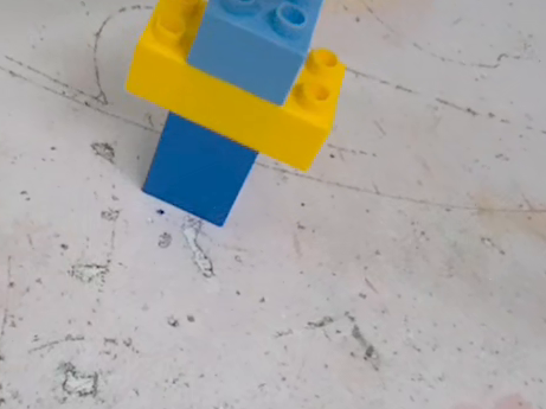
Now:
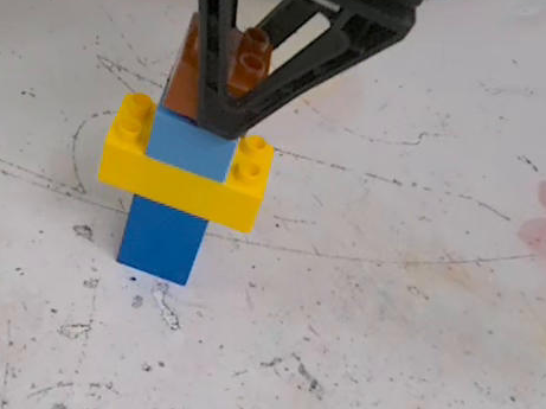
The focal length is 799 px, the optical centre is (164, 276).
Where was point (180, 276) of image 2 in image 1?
[217, 213]
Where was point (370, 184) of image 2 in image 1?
[440, 112]
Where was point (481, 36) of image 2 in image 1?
out of view
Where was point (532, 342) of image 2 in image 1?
out of view
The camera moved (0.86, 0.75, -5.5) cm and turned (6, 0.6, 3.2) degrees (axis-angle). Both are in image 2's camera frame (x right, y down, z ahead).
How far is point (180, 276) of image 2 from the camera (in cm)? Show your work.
Match in image 1: (217, 213)
Lens distortion: small
With the camera's turn undone = (217, 213) rotated by (-6, -0.6, -3.2) degrees = (207, 294)
Shift in x = 207 - 180 = 27 px
Pixels from centre = 207 - 164 = 43 px
Depth = (focal length * move right - pixels from centre * move ahead) / shift = (799 * 0.86 - 43 * (-5.5)) / 27 = (687.14 - (-236.5)) / 27 = 923.64 / 27 = 34.2 cm
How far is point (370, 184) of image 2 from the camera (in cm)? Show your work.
Match in image 1: (440, 112)
Lens distortion: small, but non-square pixels can throw off triangulation
Depth by eye ≈ 41.7 cm
